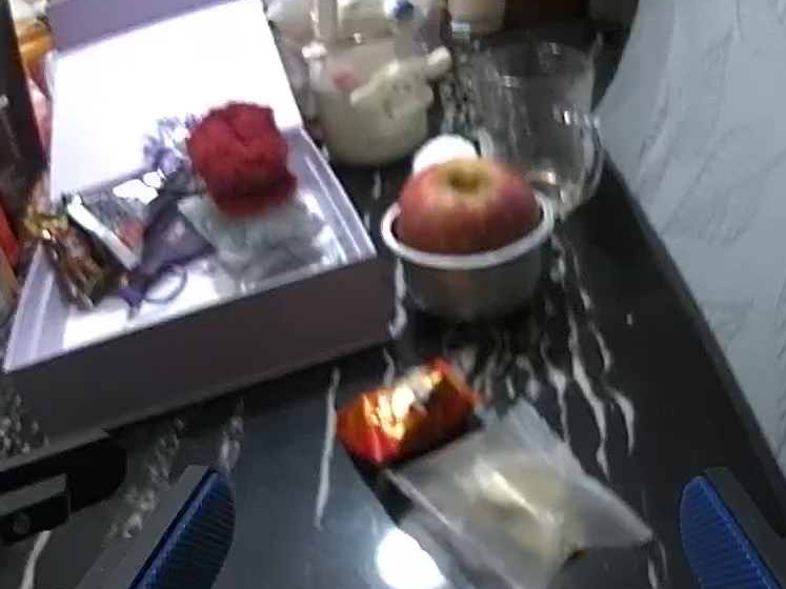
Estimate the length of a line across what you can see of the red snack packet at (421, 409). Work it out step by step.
Actual size ≈ 6.5 cm
Opposite edges: (343, 446), (471, 387)
Apparent size = √((471 - 343)² + (446 - 387)²) = 141 px
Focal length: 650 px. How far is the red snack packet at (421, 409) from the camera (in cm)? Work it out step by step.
Depth = focal length × actual size / apparent size = 650 × 6.5 / 141 = 30.0 cm
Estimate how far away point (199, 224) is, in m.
0.440
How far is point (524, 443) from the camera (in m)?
0.278
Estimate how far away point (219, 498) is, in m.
0.111
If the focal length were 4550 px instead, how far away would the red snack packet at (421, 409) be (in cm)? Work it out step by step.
Depth = focal length × actual size / apparent size = 4550 × 6.5 / 141 = 209.8 cm
